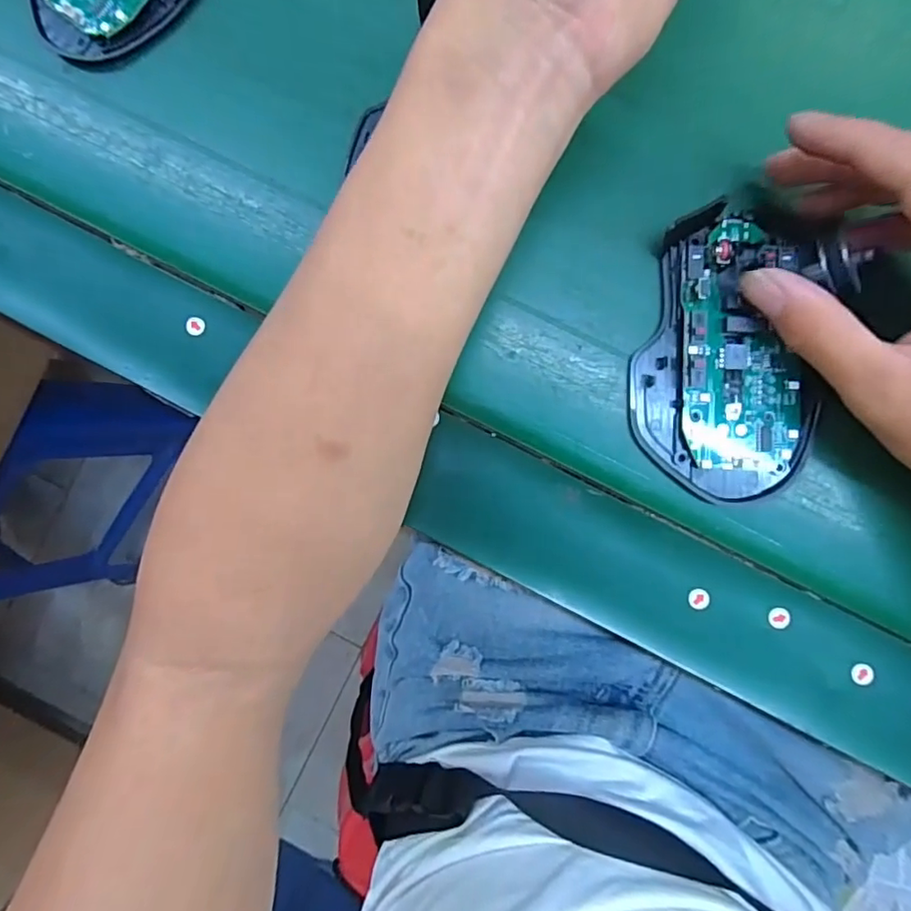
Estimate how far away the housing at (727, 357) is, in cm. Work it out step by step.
Edge pixels: (780, 209), (685, 488)
True size ≈ 11.6 cm
Apparent size = √((780 - 685)² + (488 - 209)²) = 295 px
Focal length ≈ 570 px
Depth = focal length × true size / apparent size = 570 × 11.6 / 295 = 22.4 cm
